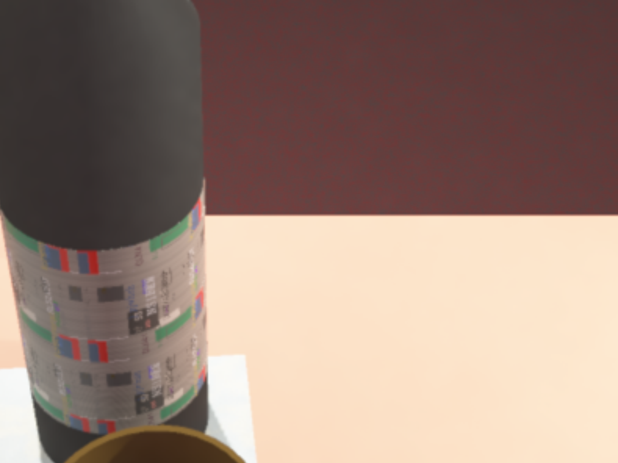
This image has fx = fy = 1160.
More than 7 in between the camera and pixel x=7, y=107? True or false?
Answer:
True
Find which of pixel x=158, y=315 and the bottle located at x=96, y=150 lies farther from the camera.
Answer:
Pixel x=158, y=315
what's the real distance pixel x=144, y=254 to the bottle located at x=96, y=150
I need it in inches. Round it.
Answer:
2 in
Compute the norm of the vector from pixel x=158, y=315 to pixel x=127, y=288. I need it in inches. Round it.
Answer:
1 in
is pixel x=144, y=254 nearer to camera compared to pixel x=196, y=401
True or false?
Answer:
True
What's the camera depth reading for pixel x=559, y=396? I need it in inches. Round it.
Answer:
24 in
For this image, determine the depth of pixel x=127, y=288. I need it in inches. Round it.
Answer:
19 in
